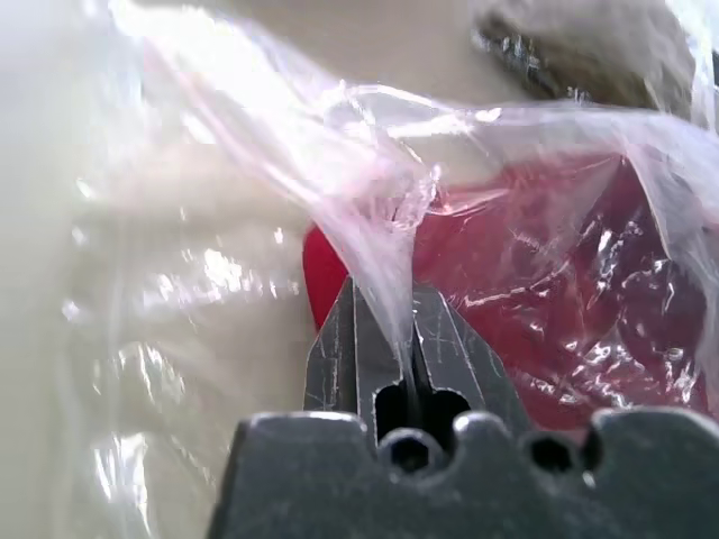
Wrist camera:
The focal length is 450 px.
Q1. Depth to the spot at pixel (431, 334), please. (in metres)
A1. 0.070 m

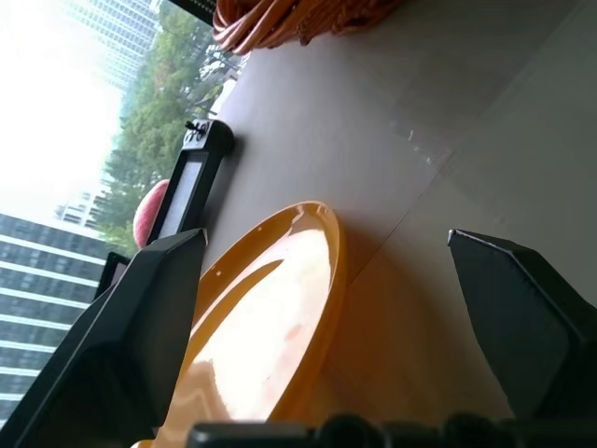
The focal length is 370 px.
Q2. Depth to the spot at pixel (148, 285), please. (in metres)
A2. 0.067 m

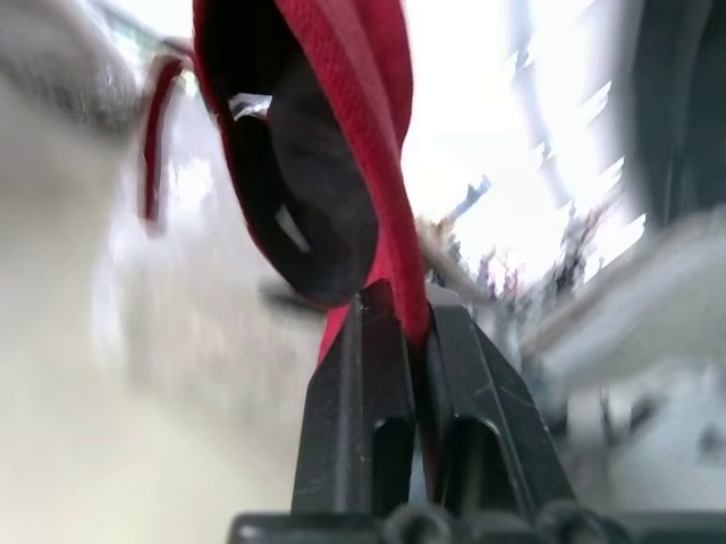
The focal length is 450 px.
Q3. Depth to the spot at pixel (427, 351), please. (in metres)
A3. 0.072 m

